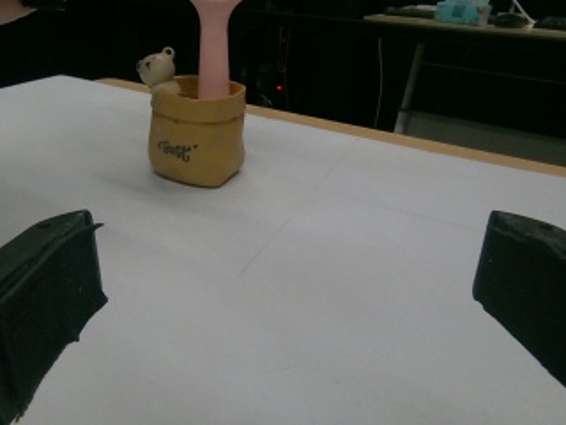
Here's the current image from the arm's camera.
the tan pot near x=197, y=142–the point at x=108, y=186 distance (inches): 3.4
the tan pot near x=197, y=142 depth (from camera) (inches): 11.8
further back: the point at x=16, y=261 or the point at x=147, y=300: point at x=147, y=300
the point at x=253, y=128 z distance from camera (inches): 18.3
